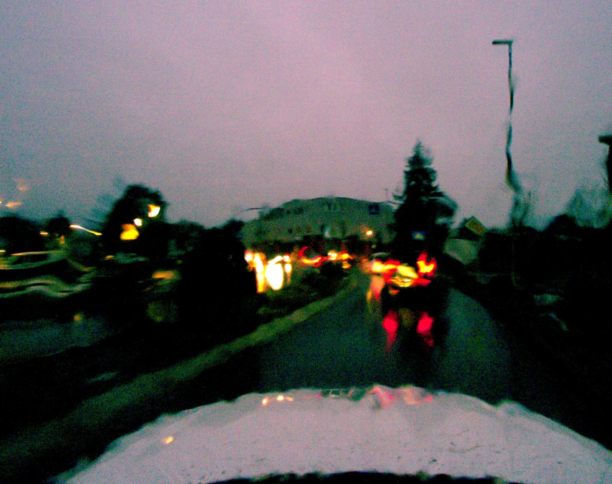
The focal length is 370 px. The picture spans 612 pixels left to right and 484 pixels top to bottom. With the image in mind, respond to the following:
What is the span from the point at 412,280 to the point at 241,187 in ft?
85.1

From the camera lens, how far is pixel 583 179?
1172 cm

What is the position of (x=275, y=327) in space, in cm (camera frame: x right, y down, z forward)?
(-57, 165, 728)

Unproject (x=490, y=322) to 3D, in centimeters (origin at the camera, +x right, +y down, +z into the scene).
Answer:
(407, 173, 765)

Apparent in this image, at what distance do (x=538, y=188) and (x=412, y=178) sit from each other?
28059mm

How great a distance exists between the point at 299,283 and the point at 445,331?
20.8ft

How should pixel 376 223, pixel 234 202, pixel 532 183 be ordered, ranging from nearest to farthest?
1. pixel 532 183
2. pixel 234 202
3. pixel 376 223

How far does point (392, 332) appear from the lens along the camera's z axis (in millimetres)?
12122

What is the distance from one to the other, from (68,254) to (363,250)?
143 ft

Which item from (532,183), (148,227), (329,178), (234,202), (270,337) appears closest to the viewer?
(270,337)

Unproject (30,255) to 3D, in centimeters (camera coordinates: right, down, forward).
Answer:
(-2341, 121, 3433)

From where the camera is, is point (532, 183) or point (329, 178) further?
point (329, 178)

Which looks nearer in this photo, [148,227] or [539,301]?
[539,301]

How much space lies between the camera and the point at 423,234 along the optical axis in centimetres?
2939

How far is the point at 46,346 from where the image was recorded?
13.0 feet

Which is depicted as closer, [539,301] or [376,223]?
[539,301]

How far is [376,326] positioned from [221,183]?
29732 mm

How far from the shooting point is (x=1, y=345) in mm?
4117

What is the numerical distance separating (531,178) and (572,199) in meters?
2.57

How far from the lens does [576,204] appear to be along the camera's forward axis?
11.9 m

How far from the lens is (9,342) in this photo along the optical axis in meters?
4.11

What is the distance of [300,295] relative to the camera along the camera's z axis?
10.1 m

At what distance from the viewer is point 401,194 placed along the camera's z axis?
42841 millimetres
